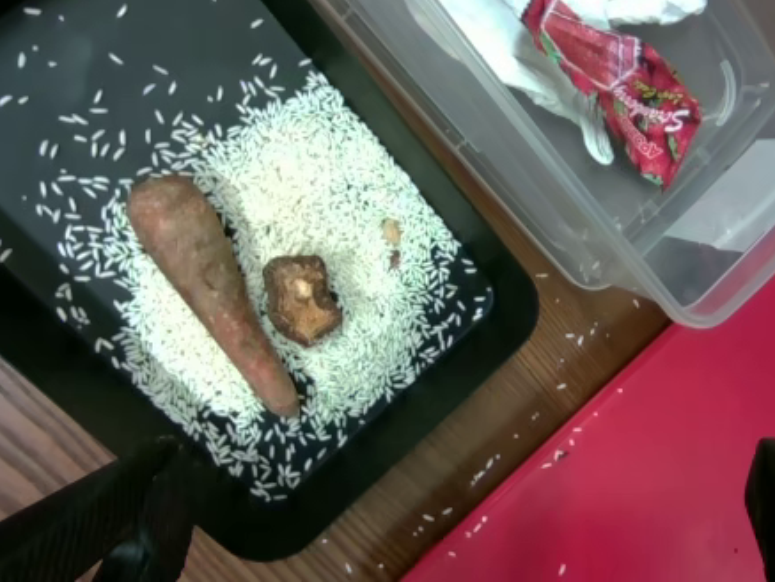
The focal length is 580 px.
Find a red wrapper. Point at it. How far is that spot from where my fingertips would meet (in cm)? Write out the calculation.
Where the fingertips would meet: at (466, 468), depth ≈ 9.5 cm
Red wrapper: at (616, 68), depth ≈ 29.8 cm
Forward = object depth - fingertip depth = 29.8 - 9.5 = 20.3 cm
Right of the fingertips ≈ 7.6 cm
Down from the fingertips ≈ -13.6 cm
Straight-line distance = sqrt(forward^2 + right^2 + down^2) = sqrt(20.3^2 + 7.6^2 + (-13.6)^2) = 25.6 cm
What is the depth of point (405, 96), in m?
0.294
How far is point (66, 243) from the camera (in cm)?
25.8
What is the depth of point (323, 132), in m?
0.284
